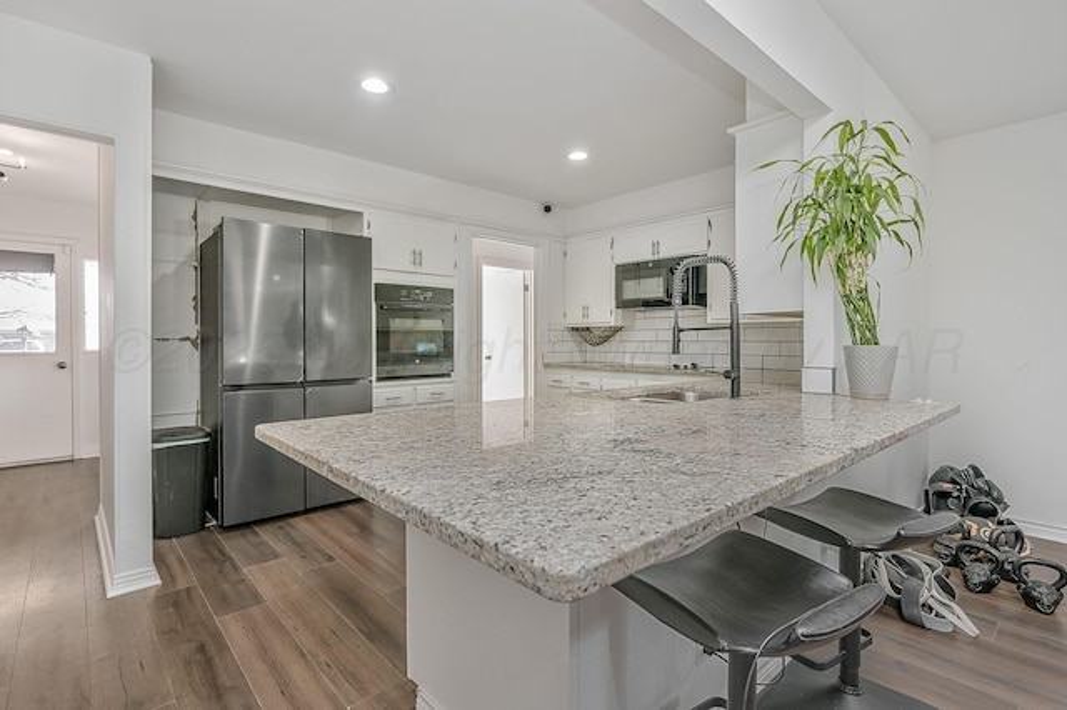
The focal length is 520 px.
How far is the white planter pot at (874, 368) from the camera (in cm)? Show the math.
Edge pixels: (873, 344), (872, 400)
Real size ≈ 21.6 cm
Apparent size = √((873 − 872)² + (400 − 344)²) = 56 px
Distance from the camera = focal length × real size ÷ apparent size = 520 × 21.6 ÷ 56 = 200.6 cm
